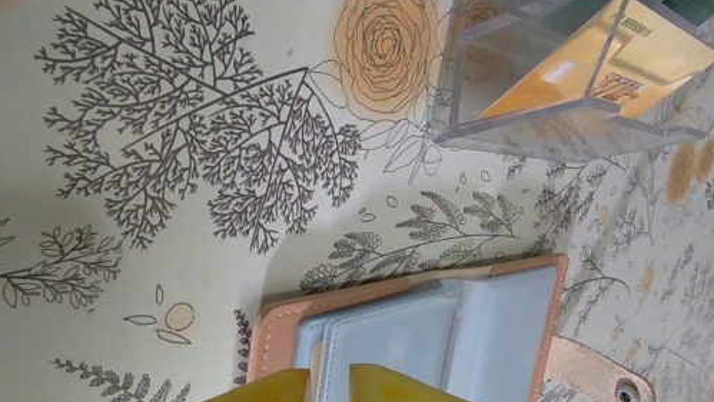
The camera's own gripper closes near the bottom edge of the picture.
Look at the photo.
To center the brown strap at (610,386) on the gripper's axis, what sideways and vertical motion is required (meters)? right 0.121 m and down 0.106 m
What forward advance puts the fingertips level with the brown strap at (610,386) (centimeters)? 10.6 cm
